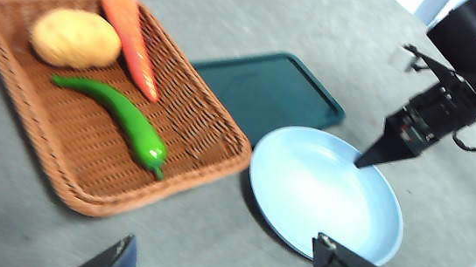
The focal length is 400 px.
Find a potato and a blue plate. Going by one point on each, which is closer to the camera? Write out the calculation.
Potato: pixel (76, 39), depth ≈ 43.0 cm
Blue plate: pixel (310, 188), depth ≈ 49.6 cm
Depths: 43.0 < 49.6
Closer to the camera: potato
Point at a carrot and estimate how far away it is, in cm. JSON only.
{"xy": [119, 3], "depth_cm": 47.0}
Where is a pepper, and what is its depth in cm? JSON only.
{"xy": [148, 147], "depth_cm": 39.1}
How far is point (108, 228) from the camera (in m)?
0.374
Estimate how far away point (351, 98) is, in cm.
66.5
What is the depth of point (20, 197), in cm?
36.3
